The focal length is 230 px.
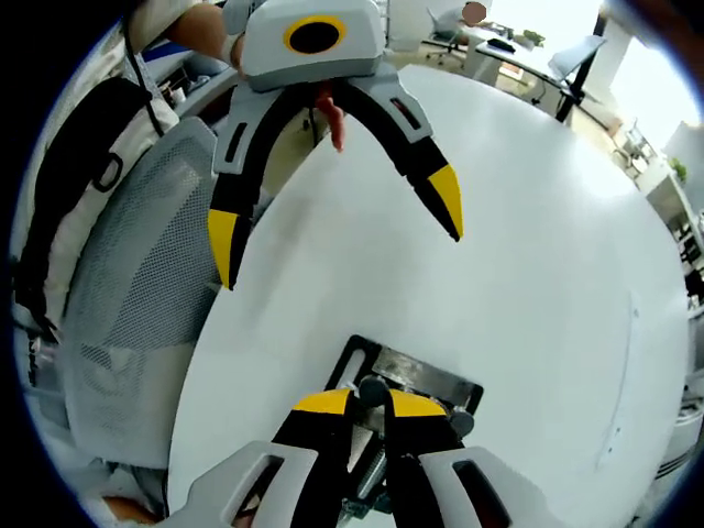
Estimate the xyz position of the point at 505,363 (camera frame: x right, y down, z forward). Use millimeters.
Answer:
(143, 84, 193)

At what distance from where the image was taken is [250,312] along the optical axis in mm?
224

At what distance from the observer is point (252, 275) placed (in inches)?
9.36

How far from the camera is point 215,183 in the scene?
0.739 feet

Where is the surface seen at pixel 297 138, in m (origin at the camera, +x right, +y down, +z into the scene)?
(-0.467, -1.012, 1.400)

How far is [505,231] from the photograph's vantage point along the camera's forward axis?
0.788 feet

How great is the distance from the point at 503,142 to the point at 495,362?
1.155 ft

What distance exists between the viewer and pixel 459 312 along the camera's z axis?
0.701ft

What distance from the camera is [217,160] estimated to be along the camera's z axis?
104 millimetres

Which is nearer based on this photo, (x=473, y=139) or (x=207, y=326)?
(x=207, y=326)

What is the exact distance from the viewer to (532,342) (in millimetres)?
197

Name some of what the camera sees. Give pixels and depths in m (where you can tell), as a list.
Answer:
- dark rubber stopper (372,388): 0.117 m
- mesh chair (132,275)

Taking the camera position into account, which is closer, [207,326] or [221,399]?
[221,399]

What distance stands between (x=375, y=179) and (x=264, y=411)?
290mm

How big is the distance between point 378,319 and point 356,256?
0.068 metres

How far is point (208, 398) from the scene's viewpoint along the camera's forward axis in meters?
0.195

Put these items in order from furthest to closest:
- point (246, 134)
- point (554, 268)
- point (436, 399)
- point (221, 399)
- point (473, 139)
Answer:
point (473, 139) → point (554, 268) → point (221, 399) → point (436, 399) → point (246, 134)

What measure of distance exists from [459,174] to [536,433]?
33.6 centimetres
